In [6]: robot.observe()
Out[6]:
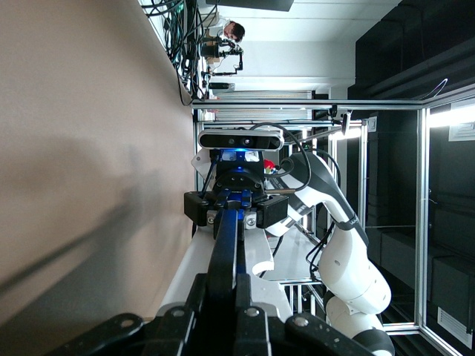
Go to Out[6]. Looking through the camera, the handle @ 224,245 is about 17 cm away.
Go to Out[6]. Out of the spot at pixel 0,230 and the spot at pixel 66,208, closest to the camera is the spot at pixel 0,230.
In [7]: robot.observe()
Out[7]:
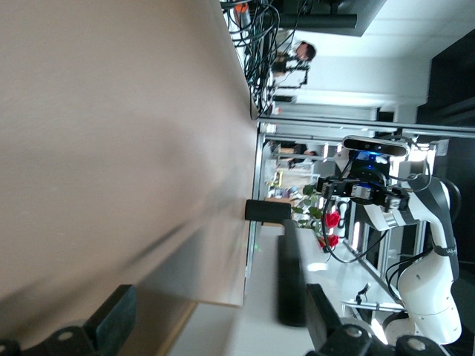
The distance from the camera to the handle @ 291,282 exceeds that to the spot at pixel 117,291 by 15 cm.
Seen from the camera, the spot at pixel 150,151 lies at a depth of 28 cm.
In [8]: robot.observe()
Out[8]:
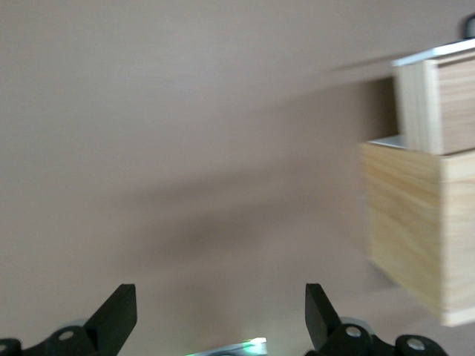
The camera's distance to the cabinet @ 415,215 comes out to 44 cm.
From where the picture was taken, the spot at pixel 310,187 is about 56 cm away.
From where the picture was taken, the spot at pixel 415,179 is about 42 cm away.
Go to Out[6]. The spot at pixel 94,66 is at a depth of 34 cm.
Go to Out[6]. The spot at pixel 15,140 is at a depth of 21 cm.
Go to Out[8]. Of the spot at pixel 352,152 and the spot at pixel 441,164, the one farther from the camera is the spot at pixel 352,152.
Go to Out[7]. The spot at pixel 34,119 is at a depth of 14 cm.
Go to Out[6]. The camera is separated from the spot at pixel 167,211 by 75 cm.
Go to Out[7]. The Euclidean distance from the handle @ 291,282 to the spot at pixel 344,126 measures 128 cm.
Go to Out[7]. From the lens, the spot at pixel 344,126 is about 142 cm away.
